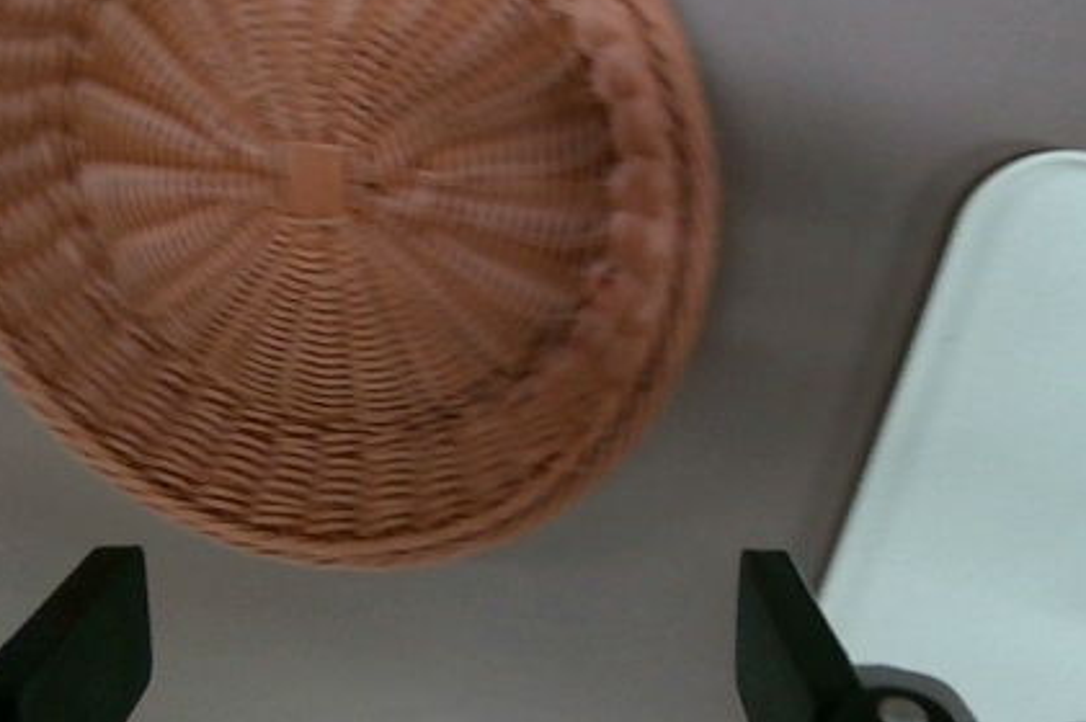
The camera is 36.8 cm above the table.
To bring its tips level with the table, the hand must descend 23.3 cm.
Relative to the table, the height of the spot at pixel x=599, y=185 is 1.6 cm.
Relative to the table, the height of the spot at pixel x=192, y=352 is 1.5 cm.
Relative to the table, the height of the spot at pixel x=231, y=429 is 2.5 cm.
